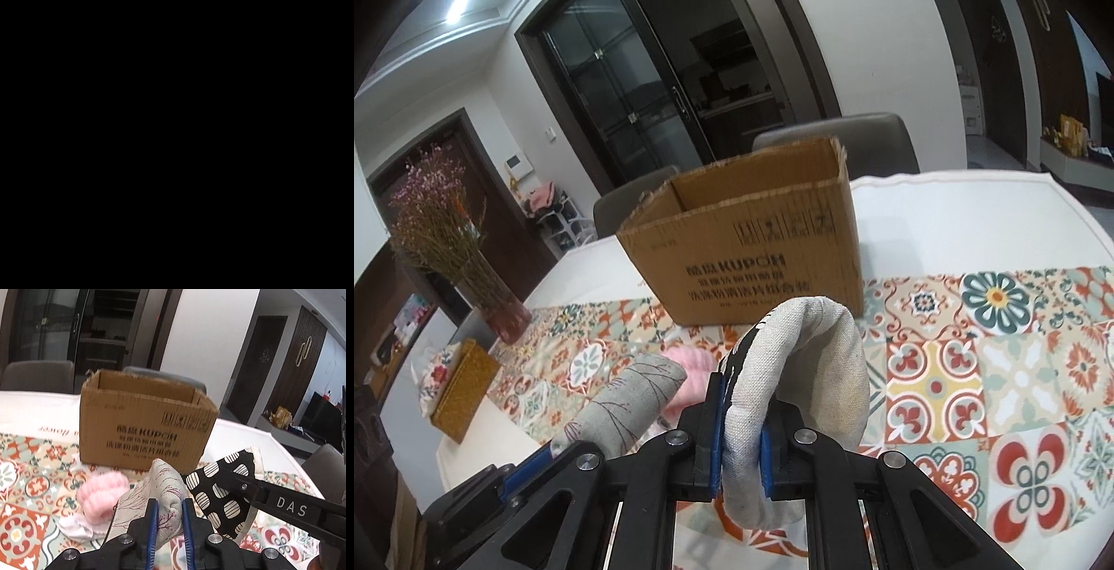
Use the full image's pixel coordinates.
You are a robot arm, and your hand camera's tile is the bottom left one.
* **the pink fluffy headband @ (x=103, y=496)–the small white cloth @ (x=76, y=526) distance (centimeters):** 6.5
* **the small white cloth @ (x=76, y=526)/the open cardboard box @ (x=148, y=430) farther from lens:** open cardboard box
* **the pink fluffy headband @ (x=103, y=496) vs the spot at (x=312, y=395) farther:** spot at (x=312, y=395)
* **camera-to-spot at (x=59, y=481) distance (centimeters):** 26.9
